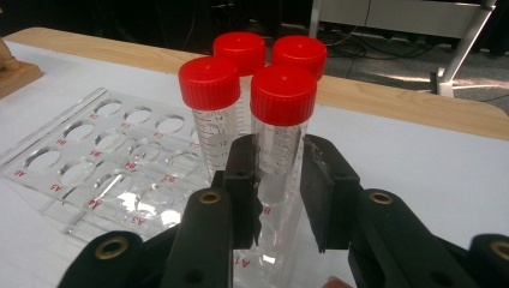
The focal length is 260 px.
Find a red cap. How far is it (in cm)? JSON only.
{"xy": [209, 82], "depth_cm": 8.4}
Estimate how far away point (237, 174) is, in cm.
7.2
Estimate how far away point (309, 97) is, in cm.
6.8
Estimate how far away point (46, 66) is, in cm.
35.8
